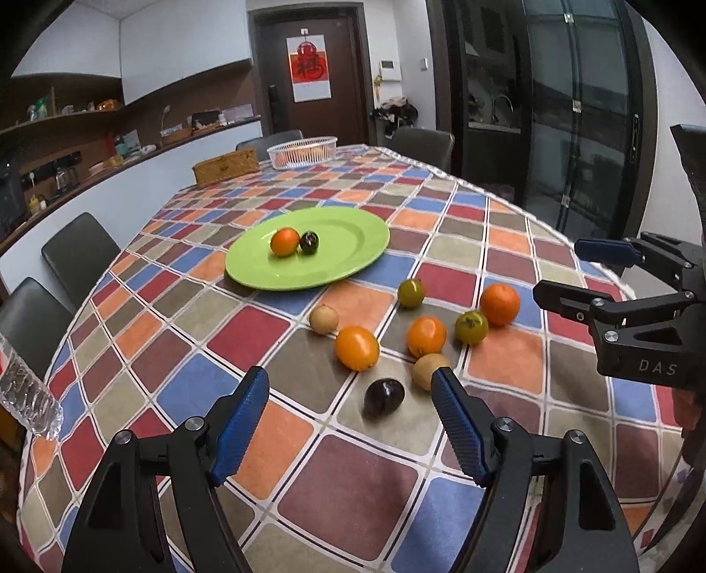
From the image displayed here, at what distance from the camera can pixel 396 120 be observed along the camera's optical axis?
180.9 centimetres

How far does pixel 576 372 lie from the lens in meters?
0.172

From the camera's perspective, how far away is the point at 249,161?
0.874m

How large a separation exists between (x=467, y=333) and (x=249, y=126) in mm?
2064

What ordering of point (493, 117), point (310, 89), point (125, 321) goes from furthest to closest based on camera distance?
point (493, 117), point (310, 89), point (125, 321)

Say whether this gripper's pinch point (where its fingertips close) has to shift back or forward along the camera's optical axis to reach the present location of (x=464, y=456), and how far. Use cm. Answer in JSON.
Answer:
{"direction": "back", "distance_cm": 5.6}

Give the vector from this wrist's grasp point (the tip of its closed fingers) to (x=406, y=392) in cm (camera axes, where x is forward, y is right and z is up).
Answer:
(5.9, 4.2, -3.3)

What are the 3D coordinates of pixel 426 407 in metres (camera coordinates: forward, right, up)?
(0.177, 0.054, -0.076)

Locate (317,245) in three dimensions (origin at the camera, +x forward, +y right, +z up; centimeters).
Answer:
(34.1, -4.2, 6.9)

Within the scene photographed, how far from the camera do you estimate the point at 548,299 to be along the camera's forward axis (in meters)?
0.125

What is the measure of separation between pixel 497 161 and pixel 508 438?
2.584 m

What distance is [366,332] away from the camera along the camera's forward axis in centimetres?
20.5

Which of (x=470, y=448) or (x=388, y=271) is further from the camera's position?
(x=388, y=271)

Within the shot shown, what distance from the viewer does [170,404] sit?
188 millimetres

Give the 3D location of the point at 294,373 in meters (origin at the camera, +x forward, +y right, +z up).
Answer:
(0.211, -0.045, -0.060)

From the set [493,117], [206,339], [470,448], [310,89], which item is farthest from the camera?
[493,117]

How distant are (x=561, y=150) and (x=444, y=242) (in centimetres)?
122.6

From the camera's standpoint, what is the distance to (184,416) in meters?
0.180

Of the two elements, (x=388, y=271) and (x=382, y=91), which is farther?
(x=382, y=91)

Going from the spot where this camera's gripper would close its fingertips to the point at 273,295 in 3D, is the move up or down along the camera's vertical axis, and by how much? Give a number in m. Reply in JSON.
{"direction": "up", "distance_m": 0.039}

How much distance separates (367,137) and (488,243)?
7.587 ft

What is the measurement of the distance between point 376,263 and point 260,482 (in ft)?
0.853

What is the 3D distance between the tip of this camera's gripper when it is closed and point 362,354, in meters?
0.064

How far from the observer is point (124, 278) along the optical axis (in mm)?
389

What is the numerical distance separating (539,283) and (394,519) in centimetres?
16.2

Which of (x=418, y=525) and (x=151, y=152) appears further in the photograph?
(x=151, y=152)

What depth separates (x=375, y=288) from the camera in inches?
11.30
